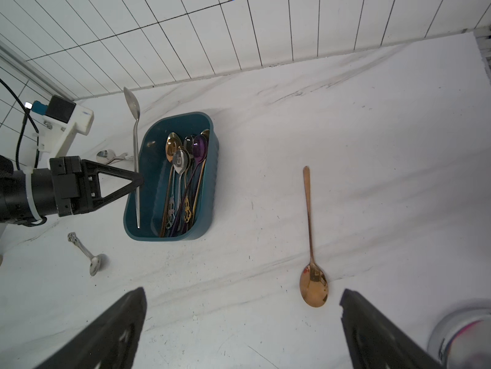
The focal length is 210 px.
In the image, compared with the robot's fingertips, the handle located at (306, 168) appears higher.
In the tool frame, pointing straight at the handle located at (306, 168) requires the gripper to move down.
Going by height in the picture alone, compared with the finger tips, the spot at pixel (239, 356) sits lower.
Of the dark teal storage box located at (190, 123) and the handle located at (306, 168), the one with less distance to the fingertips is the handle.
